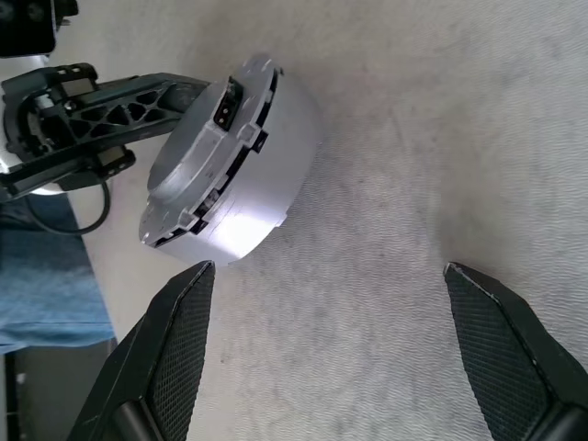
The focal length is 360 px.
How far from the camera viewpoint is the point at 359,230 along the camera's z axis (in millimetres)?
126

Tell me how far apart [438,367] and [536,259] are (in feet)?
0.129

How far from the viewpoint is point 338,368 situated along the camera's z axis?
12.4cm

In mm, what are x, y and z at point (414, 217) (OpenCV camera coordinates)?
(39, -1, 113)

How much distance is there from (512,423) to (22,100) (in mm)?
196

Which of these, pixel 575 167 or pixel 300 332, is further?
pixel 300 332

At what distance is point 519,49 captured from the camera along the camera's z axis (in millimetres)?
99

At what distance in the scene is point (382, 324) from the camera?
0.115m

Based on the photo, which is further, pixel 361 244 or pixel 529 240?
pixel 361 244

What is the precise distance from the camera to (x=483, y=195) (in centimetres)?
10.0

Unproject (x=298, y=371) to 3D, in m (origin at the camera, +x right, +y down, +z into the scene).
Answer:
(0.004, 0.056, 0.135)

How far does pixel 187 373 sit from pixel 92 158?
12.3 cm

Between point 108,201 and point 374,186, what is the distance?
9.20 inches

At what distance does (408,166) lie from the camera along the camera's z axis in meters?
0.116

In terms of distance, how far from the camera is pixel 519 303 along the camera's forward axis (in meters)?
0.075

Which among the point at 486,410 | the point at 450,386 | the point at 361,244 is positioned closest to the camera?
the point at 486,410

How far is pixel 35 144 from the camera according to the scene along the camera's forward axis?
0.514 ft

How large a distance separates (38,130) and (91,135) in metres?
0.023

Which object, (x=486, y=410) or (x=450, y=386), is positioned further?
(x=450, y=386)

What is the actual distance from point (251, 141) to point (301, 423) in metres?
0.101

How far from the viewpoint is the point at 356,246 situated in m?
0.126

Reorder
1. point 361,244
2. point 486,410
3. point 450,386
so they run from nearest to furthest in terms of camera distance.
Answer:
point 486,410 < point 450,386 < point 361,244

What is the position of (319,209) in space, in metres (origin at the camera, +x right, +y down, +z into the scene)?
(0.012, -0.004, 0.138)
